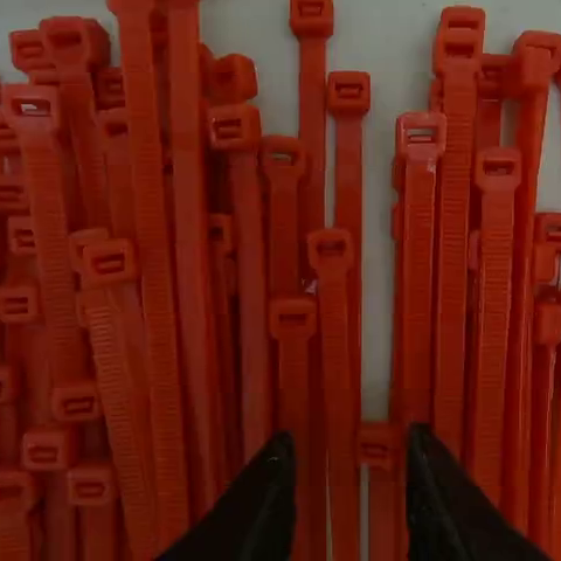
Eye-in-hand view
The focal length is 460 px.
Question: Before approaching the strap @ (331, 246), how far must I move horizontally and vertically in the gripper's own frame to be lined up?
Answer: 0.4 cm left and 3.8 cm up

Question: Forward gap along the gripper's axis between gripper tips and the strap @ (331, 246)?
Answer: 1.9 cm

